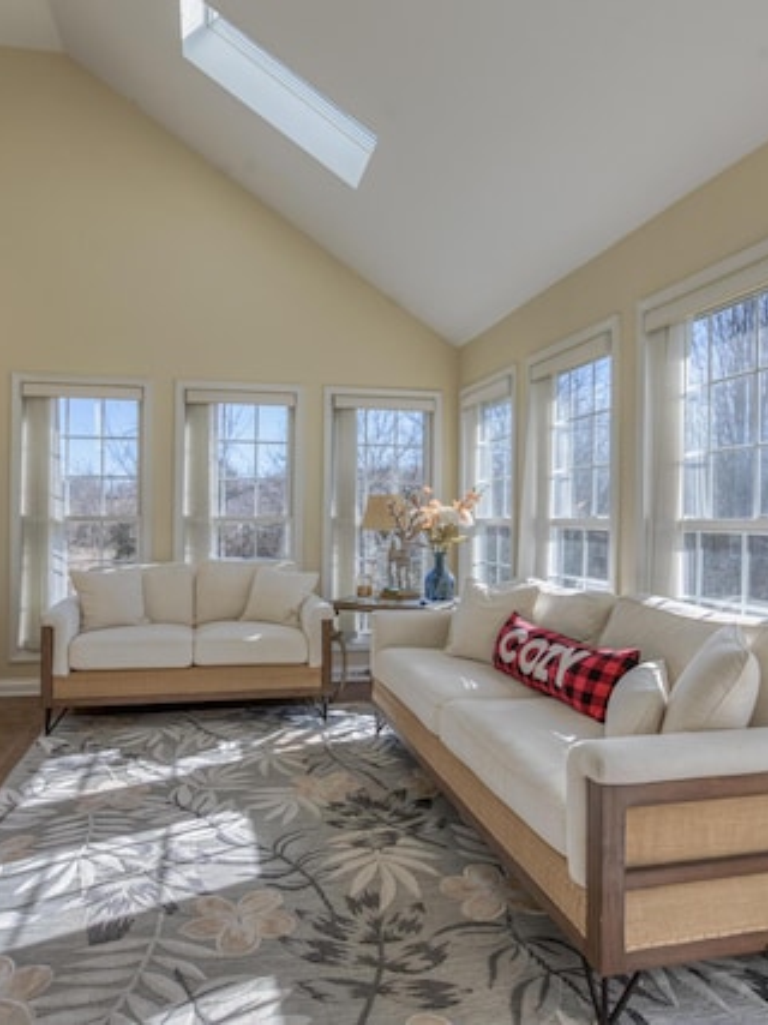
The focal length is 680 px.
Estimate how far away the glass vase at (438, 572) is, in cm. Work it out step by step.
Edges: (441, 549), (438, 603)
Real size ≈ 36.1 cm
Size in the image = √((441 − 438)² + (603 − 549)²) = 54 px
Depth = focal length × real size / size in the image = 680 × 36.1 / 54 = 454.6 cm
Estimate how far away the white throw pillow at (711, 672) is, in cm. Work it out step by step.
Edges: (725, 626), (724, 730)
Real size ≈ 28.1 cm
Size in the image = √((725 − 724)² + (730 − 626)²) = 104 px
Depth = focal length × real size / size in the image = 680 × 28.1 / 104 = 183.7 cm
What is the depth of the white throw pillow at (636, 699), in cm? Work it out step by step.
Edges: (643, 661), (643, 735)
Real size ≈ 21.0 cm
Size in the image = 735 − 661 = 74 px
Depth = focal length × real size / size in the image = 680 × 21.0 / 74 = 193.0 cm
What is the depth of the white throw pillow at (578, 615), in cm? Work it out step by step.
Edges: (537, 596), (608, 620)
Real size ≈ 34.3 cm
Size in the image = √((608 − 537)² + (620 − 596)²) = 75 px
Depth = focal length × real size / size in the image = 680 × 34.3 / 75 = 311.0 cm
